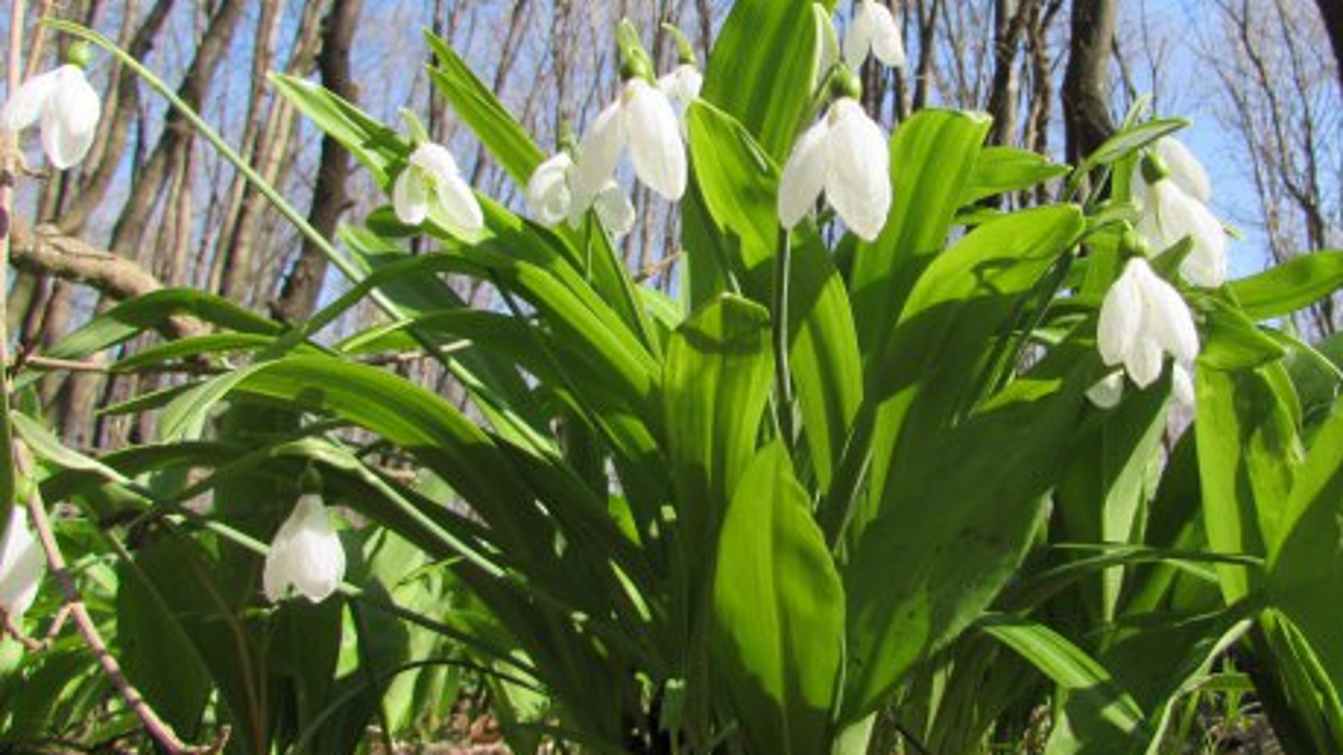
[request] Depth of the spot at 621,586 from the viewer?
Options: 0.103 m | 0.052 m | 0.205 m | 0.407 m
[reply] 0.407 m
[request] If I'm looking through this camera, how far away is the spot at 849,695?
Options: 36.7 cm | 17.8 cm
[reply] 36.7 cm
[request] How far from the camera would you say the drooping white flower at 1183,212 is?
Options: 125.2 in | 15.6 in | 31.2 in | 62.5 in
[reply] 15.6 in
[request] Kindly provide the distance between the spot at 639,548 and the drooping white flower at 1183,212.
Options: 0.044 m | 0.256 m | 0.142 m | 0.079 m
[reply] 0.142 m
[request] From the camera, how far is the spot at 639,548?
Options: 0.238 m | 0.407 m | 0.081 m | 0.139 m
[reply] 0.407 m
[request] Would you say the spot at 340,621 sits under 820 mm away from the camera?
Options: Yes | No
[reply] Yes
